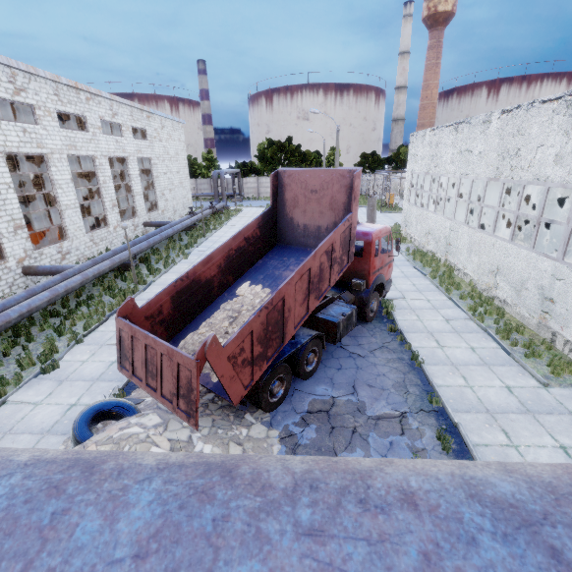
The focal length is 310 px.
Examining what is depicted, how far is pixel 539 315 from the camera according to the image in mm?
11452

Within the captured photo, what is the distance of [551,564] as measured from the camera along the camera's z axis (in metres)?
0.57

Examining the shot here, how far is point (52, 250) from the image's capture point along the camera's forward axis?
734 inches

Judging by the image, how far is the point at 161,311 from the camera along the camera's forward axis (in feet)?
26.8

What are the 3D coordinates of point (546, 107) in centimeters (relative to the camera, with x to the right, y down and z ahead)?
(908, -622, 1089)

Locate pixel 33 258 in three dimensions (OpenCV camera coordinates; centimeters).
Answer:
(-1401, -152, 1735)

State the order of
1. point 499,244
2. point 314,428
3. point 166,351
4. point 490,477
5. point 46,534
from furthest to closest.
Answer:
point 499,244, point 314,428, point 166,351, point 490,477, point 46,534

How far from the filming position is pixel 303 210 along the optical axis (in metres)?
10.3

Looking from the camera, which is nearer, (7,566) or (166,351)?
(7,566)

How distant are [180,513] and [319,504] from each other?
0.94ft

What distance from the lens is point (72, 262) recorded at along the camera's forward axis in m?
20.3

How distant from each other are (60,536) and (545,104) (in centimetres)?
1562

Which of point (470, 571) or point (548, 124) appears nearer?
point (470, 571)

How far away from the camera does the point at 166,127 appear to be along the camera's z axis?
112 ft

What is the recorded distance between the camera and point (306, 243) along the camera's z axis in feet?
34.7

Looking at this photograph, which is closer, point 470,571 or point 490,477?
point 470,571

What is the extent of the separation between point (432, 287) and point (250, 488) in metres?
16.9

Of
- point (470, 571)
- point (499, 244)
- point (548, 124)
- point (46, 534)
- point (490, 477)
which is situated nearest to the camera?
point (470, 571)

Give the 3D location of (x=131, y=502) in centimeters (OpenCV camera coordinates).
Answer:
(-33, 46, 67)

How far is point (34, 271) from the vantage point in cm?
1656

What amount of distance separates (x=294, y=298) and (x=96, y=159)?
74.3ft

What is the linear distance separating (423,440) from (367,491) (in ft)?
25.9

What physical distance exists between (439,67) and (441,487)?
331 ft
